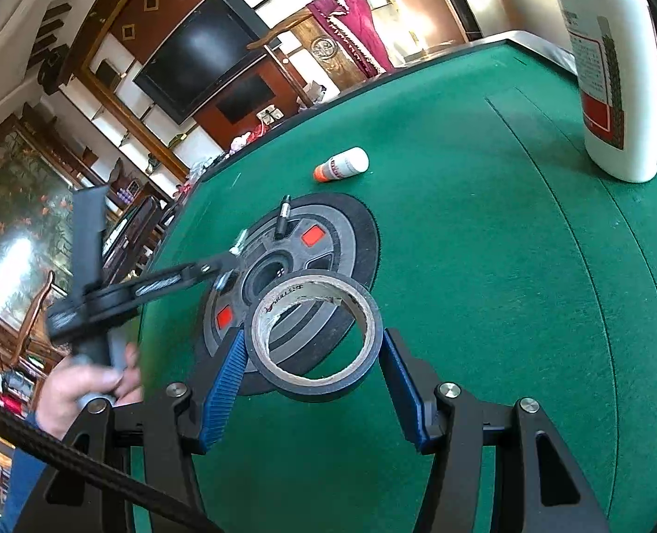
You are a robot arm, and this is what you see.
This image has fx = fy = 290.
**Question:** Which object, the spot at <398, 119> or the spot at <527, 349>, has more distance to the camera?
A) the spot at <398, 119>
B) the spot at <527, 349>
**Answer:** A) the spot at <398, 119>

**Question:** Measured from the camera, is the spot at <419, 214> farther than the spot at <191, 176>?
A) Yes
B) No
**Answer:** B) No

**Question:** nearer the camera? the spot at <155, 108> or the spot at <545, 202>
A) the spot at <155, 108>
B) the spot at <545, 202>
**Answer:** B) the spot at <545, 202>

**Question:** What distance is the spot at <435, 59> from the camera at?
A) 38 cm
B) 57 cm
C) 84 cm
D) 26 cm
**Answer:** A) 38 cm

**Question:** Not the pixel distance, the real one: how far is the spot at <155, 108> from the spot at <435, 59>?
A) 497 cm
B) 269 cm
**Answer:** B) 269 cm

